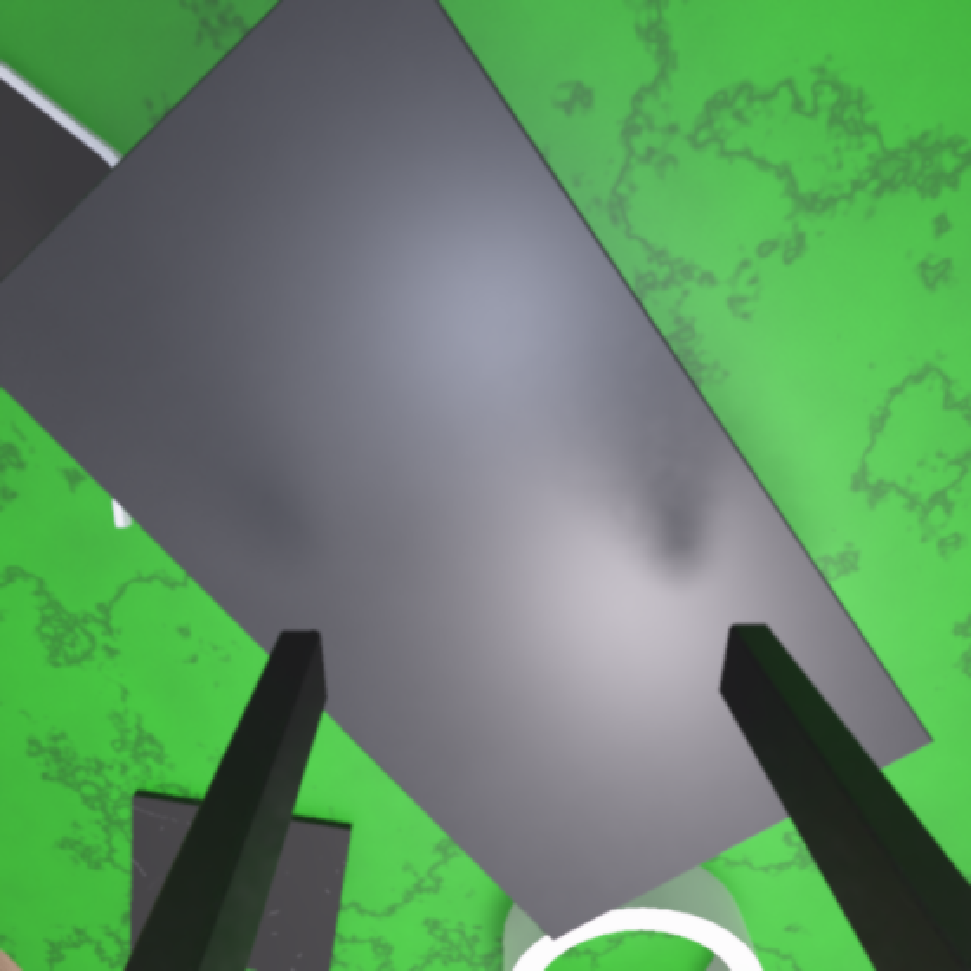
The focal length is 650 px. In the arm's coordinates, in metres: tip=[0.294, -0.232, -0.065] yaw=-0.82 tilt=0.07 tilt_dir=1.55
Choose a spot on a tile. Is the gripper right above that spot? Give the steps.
Tile: at (293, 893)
Spot straight below the gripper: (520, 592)
Gap right in the picture ≈ -0.081 m
Gap up in the picture ≈ -0.162 m
Picture right, in the arm's axes = (cos(yaw), sin(yaw)) = (cos(-0.82), sin(-0.82)) = (0.682, -0.731)
Picture up, in the arm's axes = (-sin(yaw), cos(yaw)) = (0.731, 0.682)
Move = gap right * picture right + gap up * picture up = -0.081 * (0.682, -0.731) + (-0.162) * (0.731, 0.682) = (-0.174, -0.051) m
Goal = tip + move = (0.294, -0.232) + (-0.174, -0.051) = (0.120, -0.283) m
Distance to move = sqrt((-0.174)^2 + (-0.051)^2) = 0.181 m
Lined up (within 0.02 m)? 0.181 >= 0.02, so no
